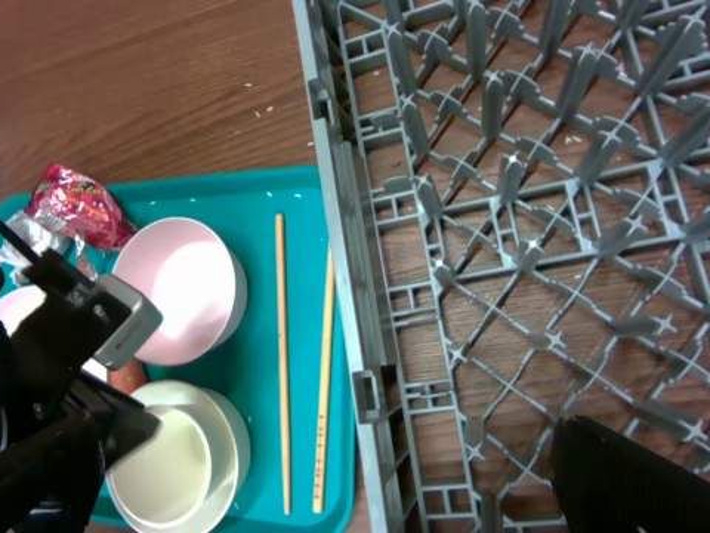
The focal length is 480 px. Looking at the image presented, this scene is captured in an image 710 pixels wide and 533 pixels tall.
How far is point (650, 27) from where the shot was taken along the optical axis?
0.351 metres

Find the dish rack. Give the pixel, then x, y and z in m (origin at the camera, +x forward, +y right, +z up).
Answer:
(335, 208), at (0.295, -0.013, 0.036)

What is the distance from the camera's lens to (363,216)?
0.335m

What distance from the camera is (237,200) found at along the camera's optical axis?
426mm

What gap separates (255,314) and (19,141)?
0.361m

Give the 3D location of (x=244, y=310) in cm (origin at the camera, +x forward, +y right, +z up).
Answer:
(40.7, -9.5, -3.7)

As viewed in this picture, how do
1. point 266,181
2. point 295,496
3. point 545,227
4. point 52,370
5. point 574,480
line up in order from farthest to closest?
point 266,181 → point 295,496 → point 545,227 → point 52,370 → point 574,480

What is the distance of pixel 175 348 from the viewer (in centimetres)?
38.2

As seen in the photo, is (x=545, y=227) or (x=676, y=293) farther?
(x=545, y=227)

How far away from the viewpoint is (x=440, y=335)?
1.179ft

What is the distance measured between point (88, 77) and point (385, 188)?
37.0 centimetres

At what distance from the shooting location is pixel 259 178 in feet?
1.337

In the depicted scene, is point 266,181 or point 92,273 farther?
point 92,273

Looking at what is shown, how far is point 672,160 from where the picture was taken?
319 millimetres

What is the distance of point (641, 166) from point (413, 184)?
0.502 feet

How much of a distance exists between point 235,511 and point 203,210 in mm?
259

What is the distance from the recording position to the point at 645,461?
0.074 m

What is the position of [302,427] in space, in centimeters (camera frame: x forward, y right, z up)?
(38.0, -4.2, -12.7)
